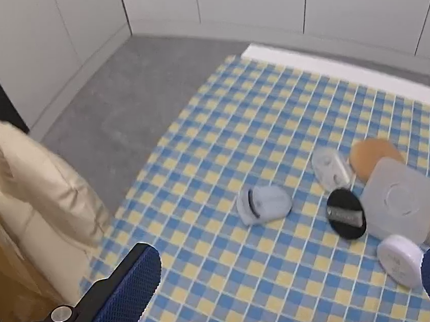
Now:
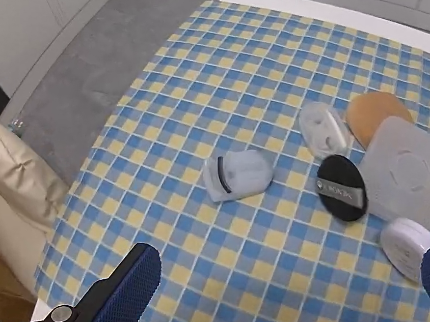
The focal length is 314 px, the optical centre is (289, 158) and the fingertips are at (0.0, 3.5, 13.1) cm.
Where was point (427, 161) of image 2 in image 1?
[414, 192]
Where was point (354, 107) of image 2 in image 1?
[355, 151]
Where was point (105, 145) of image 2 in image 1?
[149, 178]
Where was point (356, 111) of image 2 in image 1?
[357, 154]
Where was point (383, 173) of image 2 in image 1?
[379, 201]
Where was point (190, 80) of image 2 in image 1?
[220, 127]
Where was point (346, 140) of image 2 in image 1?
[349, 177]
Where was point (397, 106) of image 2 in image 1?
[390, 149]
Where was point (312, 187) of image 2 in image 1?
[323, 214]
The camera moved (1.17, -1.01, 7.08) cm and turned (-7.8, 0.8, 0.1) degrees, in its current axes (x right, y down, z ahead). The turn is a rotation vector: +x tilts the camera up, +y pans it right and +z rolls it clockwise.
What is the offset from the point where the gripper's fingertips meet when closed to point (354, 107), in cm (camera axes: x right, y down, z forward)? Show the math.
Same point in image 1: (355, 151)
Lens distortion: small
Corrected for the turn = (355, 151) rotated by (7.8, -0.8, -0.1) degrees = (351, 108)
Parallax in x = 351 − 354 = -3 px, too small to triangulate
Estimated depth ≈ 29.2 cm
Right of the camera ≈ 6.1 cm
Down from the camera ≈ -4.9 cm
From the fingertips = (right, down, depth) − fingertips = (6.1, -4.9, 29.2) − (0.0, 3.5, 13.1) = (6.1, -8.4, 16.1) cm
Between the fingers? no
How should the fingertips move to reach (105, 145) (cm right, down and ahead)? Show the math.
Same point in image 1: (149, 178)
Lens distortion: too large to triangulate
Estimated depth ≈ 27.5 cm
Right of the camera ≈ -18.5 cm
Down from the camera ≈ -1.3 cm
From the fingertips = (right, down, depth) − fingertips = (-18.5, -1.3, 27.5) − (0.0, 3.5, 13.1) = (-18.5, -4.8, 14.4) cm
Between the fingers? no
